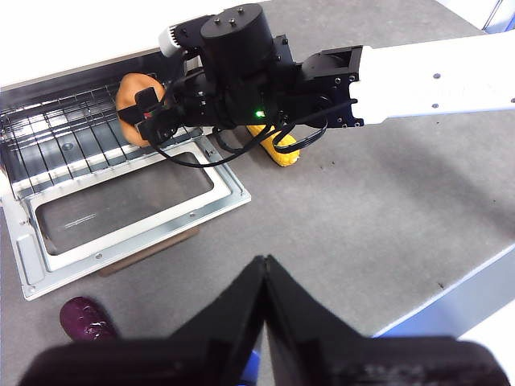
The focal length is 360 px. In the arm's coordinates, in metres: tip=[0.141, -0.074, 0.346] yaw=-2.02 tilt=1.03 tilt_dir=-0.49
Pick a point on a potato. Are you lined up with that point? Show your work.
Potato: pixel (133, 96)
Spot straight below the gripper: below the image
Error right in the image ≈ -0.154 m
Error up in the image ≈ 0.335 m
Image right, in the arm's axes = (cos(yaw), sin(yaw)) = (cos(-2.02), sin(-2.02)) = (-0.434, -0.901)
Image up, in the arm's axes = (-sin(yaw), cos(yaw)) = (0.901, -0.434)
Move = error right × image right + error up × image up = -0.154 × (-0.434, -0.901) + 0.335 × (0.901, -0.434) = (0.369, -0.007) m
Goal = tip + move = (0.141, -0.074) + (0.369, -0.007) = (0.510, -0.081) m
Length of the move = √(0.369² + (-0.007)²) = 0.369 m
Lined up (within 0.02 m)? 0.369 ≥ 0.02, so no
